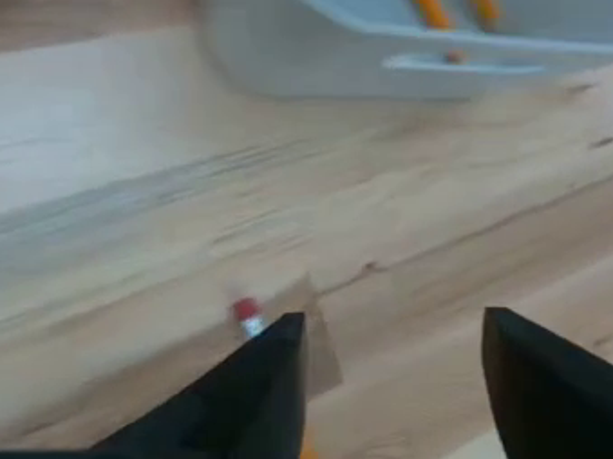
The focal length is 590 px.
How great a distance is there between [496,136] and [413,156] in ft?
0.136

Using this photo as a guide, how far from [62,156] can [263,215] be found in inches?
2.50

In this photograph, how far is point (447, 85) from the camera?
0.197m

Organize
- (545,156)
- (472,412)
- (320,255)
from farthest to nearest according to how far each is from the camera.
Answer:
(545,156), (472,412), (320,255)

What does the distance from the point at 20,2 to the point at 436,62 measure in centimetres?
12.1

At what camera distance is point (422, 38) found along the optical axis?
0.429 feet

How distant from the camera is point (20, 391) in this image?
6.66 inches

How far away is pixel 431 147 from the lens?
224 millimetres

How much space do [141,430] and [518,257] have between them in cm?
20.4

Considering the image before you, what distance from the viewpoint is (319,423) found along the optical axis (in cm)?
20.2

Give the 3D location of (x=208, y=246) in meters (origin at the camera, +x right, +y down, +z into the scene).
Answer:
(-0.031, 0.006, 0.191)

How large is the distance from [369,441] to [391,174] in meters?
0.098

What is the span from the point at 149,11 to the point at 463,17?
0.397 feet

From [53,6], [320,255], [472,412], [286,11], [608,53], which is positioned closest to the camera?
[286,11]

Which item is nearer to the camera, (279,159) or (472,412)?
(279,159)

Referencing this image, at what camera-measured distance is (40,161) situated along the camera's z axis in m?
0.174

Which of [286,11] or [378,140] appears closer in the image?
[286,11]

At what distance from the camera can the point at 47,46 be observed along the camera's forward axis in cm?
17.6

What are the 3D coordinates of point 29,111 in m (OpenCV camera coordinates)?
(-0.080, -0.034, 0.174)

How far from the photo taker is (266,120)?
20.0 centimetres

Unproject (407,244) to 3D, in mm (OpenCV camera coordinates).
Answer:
(38, 6, 218)

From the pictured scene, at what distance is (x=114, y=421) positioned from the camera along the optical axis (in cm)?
17.8

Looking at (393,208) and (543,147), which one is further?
(543,147)
